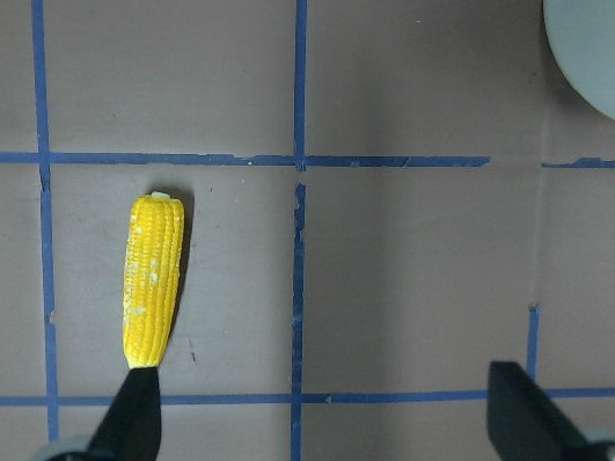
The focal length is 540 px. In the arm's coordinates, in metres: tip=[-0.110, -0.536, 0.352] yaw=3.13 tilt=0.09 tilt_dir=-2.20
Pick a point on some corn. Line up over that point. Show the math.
Corn: pixel (155, 282)
Going straight down, the gripper lands at: (274, 230)
Gap right in the image: about -0.107 m
Gap up in the image: about -0.037 m
Image right, in the arm's axes = (cos(yaw), sin(yaw)) = (cos(3.13), sin(3.13)) = (-1.000, 0.012)
Image up, in the arm's axes = (-sin(yaw), cos(yaw)) = (-0.012, -1.000)
Move = gap right * image right + gap up * image up = -0.107 * (-1.000, 0.012) + (-0.037) * (-0.012, -1.000) = (0.107, 0.036) m
Goal = tip + move = (-0.110, -0.536) + (0.107, 0.036) = (-0.003, -0.500) m
Length of the move = sqrt(0.107^2 + 0.036^2) = 0.113 m
Lined up before moving (within 0.02 m)? 0.113 >= 0.02, so no
